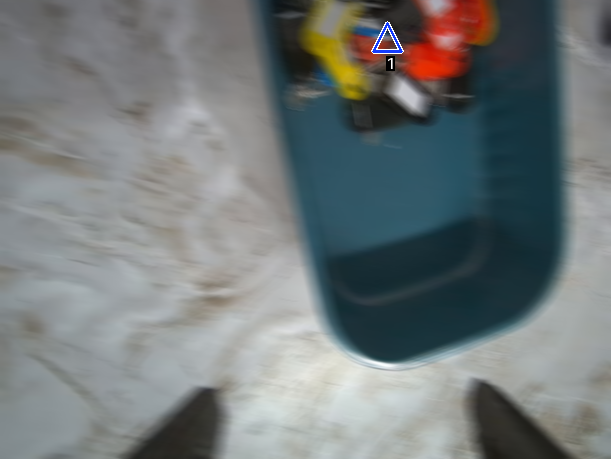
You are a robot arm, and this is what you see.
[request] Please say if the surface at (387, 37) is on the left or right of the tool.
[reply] right
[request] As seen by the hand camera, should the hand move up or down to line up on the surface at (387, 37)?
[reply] up
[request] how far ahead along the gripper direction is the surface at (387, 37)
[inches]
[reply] 6.5
